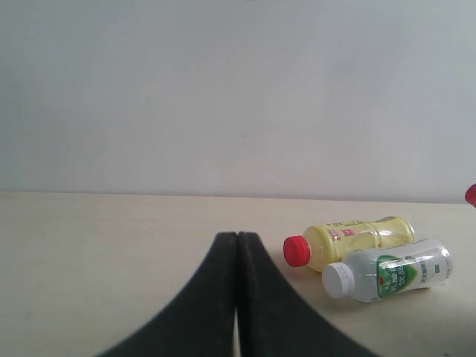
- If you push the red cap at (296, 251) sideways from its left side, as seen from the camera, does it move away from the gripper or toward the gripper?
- Away from the gripper.
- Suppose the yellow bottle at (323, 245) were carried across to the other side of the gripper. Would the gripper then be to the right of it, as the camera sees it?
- Yes.
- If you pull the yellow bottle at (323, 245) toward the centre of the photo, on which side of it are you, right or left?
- Left.
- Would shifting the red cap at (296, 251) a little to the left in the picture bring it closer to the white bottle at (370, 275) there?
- No.
